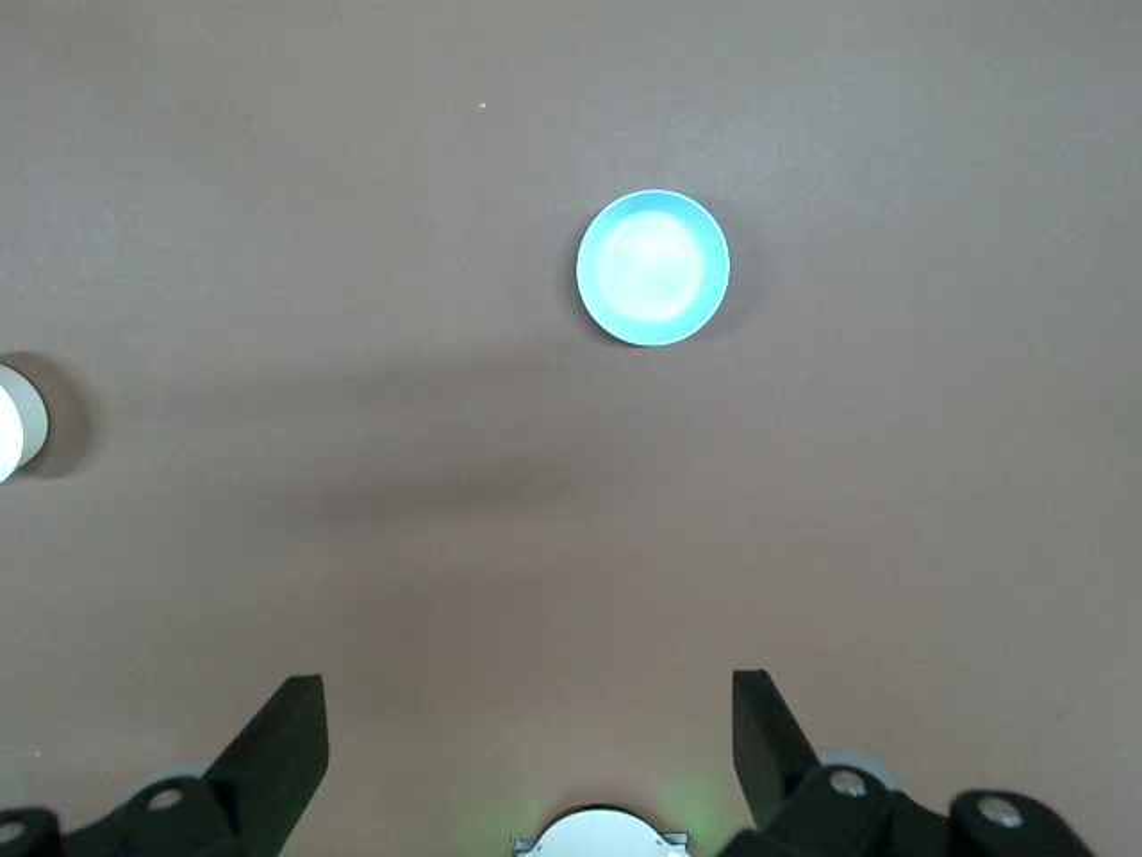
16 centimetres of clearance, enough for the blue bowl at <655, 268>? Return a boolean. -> True
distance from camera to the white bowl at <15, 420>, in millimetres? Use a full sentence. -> Relative to the camera, the white bowl at <15, 420> sits at a depth of 584 millimetres.
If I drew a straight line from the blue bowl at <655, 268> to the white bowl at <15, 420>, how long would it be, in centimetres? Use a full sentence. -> distance from the blue bowl at <655, 268> to the white bowl at <15, 420> is roughly 56.0 centimetres
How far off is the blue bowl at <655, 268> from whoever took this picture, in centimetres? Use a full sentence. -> From the lens, the blue bowl at <655, 268> is about 57.8 centimetres away.
